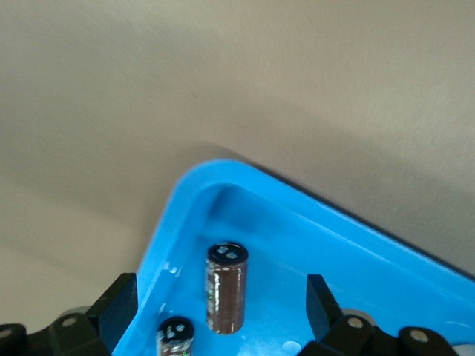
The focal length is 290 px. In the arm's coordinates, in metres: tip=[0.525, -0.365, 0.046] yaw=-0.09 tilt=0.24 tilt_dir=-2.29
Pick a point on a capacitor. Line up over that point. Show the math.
Capacitor: at (226, 259)
Spot straight below the gripper: (231, 258)
Offset right in the picture ≈ -0.004 m
Offset up in the picture ≈ 0.000 m
Picture right, in the arm's axes = (cos(yaw), sin(yaw)) = (cos(-0.09), sin(-0.09)) = (0.996, -0.090)
Picture up, in the arm's axes = (-sin(yaw), cos(yaw)) = (0.090, 0.996)
Move = offset right × picture right + offset up × picture up = -0.004 × (0.996, -0.090) + 0.000 × (0.090, 0.996) = (-0.004, 0.000) m
Target = tip + move = (0.525, -0.365) + (-0.004, 0.000) = (0.521, -0.365) m
Distance to move = √((-0.004)² + 0.000²) = 0.004 m
Lined up to begin with (within 0.02 m)? 0.004 < 0.02, so yes
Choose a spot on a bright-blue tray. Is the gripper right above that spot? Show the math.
Bright-blue tray: at (295, 236)
Spot straight below the gripper: (231, 258)
Offset right in the picture ≈ 0.043 m
Offset up in the picture ≈ 0.009 m
Picture right, in the arm's axes = (cos(yaw), sin(yaw)) = (cos(-0.09), sin(-0.09)) = (0.996, -0.090)
Picture up, in the arm's axes = (-sin(yaw), cos(yaw)) = (0.090, 0.996)
Move = offset right × picture right + offset up × picture up = 0.043 × (0.996, -0.090) + 0.009 × (0.090, 0.996) = (0.044, 0.005) m
Target = tip + move = (0.525, -0.365) + (0.044, 0.005) = (0.569, -0.360) m
Distance to move = √(0.044² + 0.005²) = 0.044 m
Lined up (within 0.02 m)? 0.044 ≥ 0.02, so no
